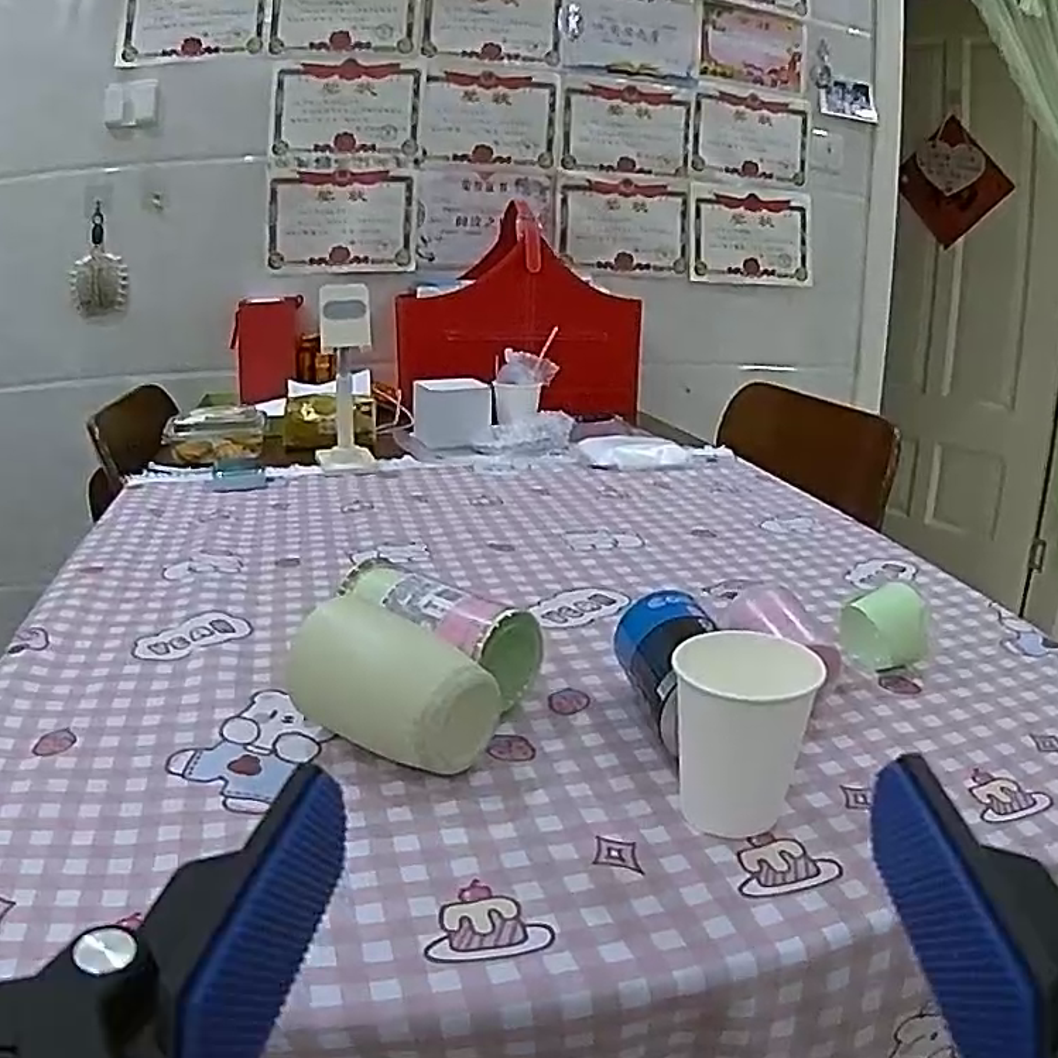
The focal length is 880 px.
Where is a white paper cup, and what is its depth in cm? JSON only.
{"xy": [740, 688], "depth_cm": 39.5}
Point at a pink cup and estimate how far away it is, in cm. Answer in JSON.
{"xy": [764, 605], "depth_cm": 56.3}
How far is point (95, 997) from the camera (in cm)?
6.4
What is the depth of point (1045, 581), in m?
2.435
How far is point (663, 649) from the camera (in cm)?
49.4
